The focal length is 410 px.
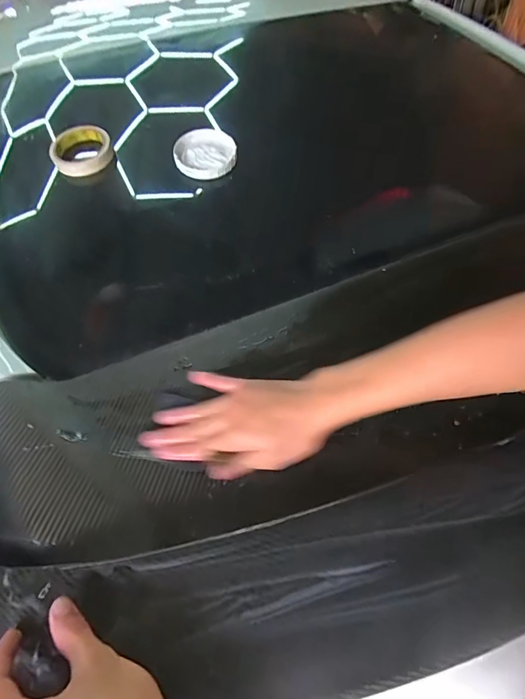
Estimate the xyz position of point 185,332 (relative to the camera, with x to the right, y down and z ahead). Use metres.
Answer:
(-0.103, -0.023, 0.548)

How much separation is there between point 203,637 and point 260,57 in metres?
1.304

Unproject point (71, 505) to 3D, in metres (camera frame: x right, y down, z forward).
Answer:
(-0.180, 0.148, 0.385)

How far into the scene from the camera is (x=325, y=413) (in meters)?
0.370

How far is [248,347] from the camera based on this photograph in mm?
485

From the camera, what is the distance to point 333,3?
1413 mm

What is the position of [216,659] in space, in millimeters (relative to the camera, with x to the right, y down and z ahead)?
(-32, 213, 280)

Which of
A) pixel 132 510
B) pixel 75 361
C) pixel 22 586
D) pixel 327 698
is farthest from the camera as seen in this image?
pixel 75 361

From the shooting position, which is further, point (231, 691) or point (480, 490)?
point (480, 490)

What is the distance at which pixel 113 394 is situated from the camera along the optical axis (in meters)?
0.461

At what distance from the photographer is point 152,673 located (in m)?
0.274

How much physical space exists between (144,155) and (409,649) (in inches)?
70.73

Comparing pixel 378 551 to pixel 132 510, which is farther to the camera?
pixel 132 510

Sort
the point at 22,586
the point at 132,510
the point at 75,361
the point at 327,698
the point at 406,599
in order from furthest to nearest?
the point at 75,361 > the point at 132,510 > the point at 22,586 > the point at 406,599 > the point at 327,698

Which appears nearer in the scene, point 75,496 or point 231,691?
point 231,691

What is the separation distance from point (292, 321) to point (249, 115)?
1128mm

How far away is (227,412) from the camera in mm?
402

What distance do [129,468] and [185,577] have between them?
13.0 cm

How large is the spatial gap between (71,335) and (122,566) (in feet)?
0.979

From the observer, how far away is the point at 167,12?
1.215m

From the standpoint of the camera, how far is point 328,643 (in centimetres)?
28.1

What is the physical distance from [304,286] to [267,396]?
211 mm

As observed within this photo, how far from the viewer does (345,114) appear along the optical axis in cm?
118.1
